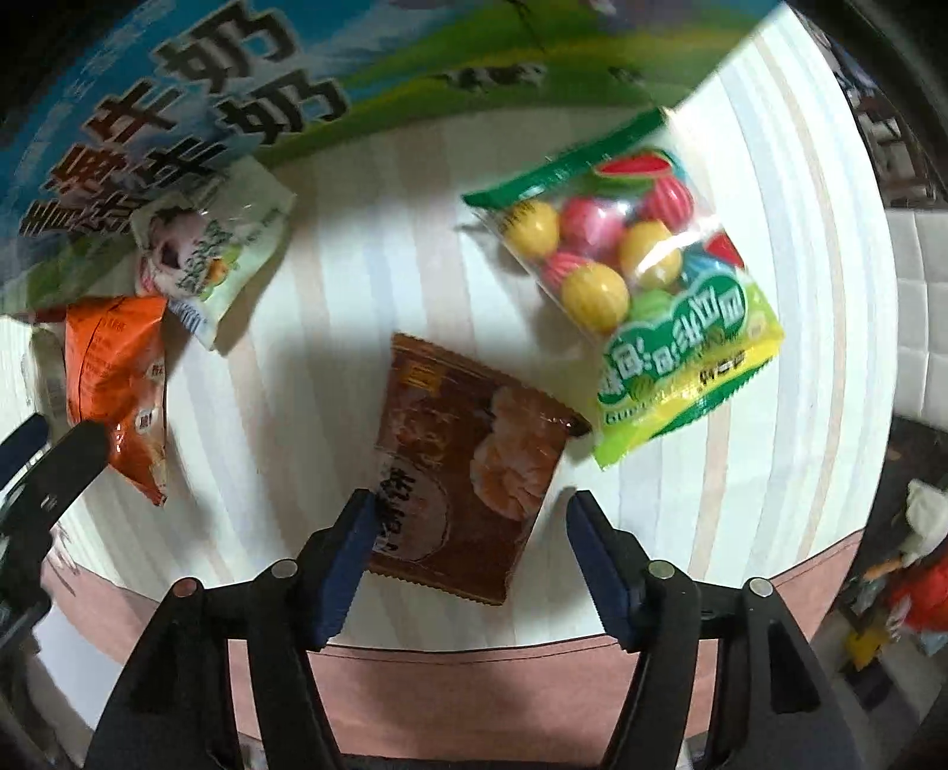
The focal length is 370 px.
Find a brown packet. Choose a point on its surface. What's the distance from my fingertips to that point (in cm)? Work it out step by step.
Where the fingertips would meet: at (474, 502), depth ~ 12.9 cm
Brown packet: at (468, 445), depth ~ 10.0 cm
Ahead = object depth - fingertip depth = 10.0 - 12.9 = -2.9 cm
Right of the fingertips ~ -0.2 cm
Down from the fingertips ~ -2.5 cm
Straight-line distance = sqrt(ahead**2 + right**2 + down**2) = sqrt((-2.9)**2 + (-0.2)**2 + (-2.5)**2) = 3.8 cm
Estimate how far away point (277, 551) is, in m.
0.114
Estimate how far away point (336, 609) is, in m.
0.069
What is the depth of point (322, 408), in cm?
10.1
